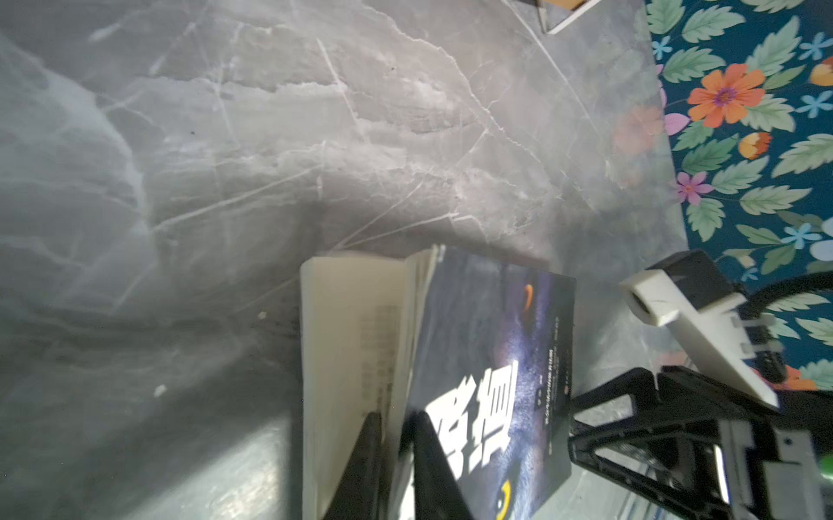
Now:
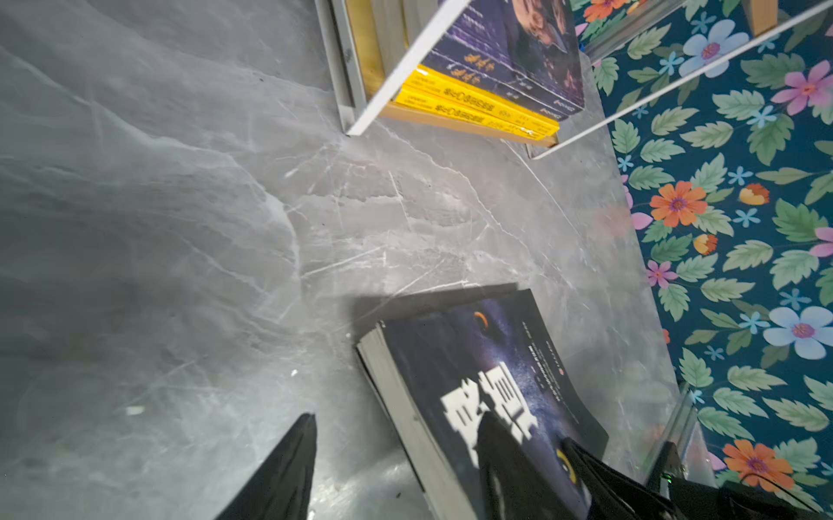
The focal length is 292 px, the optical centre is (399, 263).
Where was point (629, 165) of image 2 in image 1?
[666, 51]
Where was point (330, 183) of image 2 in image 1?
[199, 57]
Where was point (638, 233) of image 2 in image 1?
[670, 139]
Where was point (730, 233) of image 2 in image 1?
[790, 127]
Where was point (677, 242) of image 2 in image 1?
[717, 147]
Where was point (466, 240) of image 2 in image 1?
[454, 154]
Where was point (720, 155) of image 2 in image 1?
[794, 19]
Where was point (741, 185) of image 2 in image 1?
[816, 60]
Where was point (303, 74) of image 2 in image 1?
out of view
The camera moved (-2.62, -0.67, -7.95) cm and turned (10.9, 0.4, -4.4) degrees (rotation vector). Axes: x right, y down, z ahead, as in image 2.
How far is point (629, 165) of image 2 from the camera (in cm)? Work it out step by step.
Same point in image 1: (666, 51)
Lens distortion: small, but non-square pixels can throw off triangulation
Estimated depth ≈ 67.0 cm
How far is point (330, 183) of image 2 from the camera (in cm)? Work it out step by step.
Same point in image 1: (199, 57)
Lens distortion: small, but non-square pixels can throw off triangulation
Estimated depth ≈ 20.8 cm
